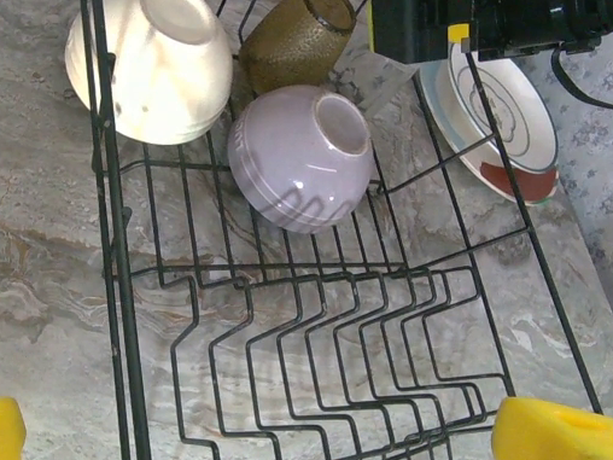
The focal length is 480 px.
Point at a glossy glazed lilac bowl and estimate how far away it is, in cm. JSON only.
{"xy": [299, 144], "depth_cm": 31.5}
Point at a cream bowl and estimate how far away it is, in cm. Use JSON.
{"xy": [170, 83], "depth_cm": 29.0}
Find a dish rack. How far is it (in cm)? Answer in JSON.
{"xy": [310, 331], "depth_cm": 37.0}
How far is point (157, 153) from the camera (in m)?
0.355
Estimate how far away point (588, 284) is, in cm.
62.3
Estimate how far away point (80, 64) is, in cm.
29.6
